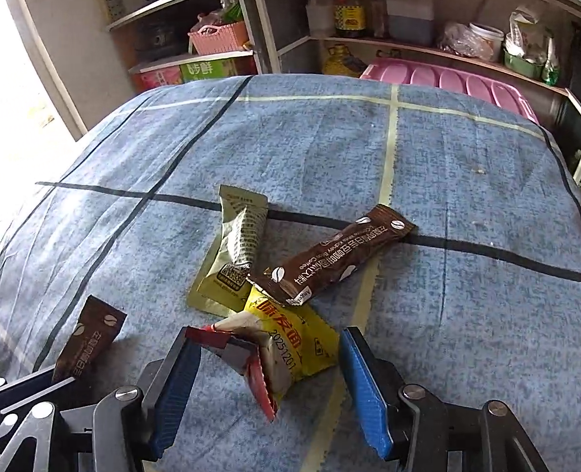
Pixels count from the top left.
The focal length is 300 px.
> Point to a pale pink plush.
I don't see the pale pink plush anywhere in the frame.
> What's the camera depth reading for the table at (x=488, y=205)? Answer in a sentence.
It's about 15.7cm away.
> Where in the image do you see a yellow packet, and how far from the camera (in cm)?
(x=292, y=336), 10.6cm
